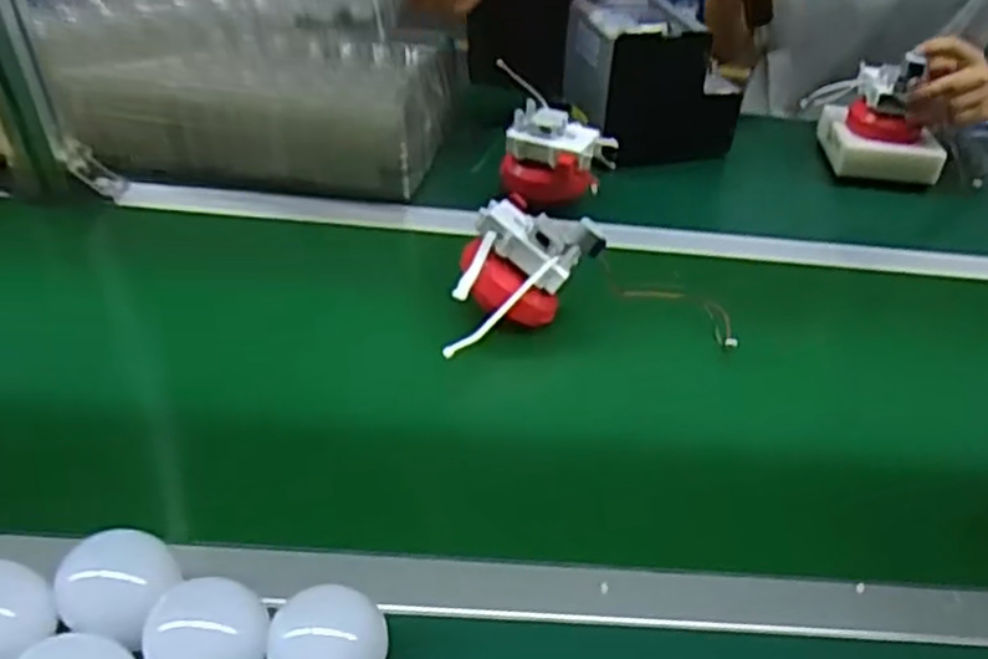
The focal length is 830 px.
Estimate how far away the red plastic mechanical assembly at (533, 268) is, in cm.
68.5
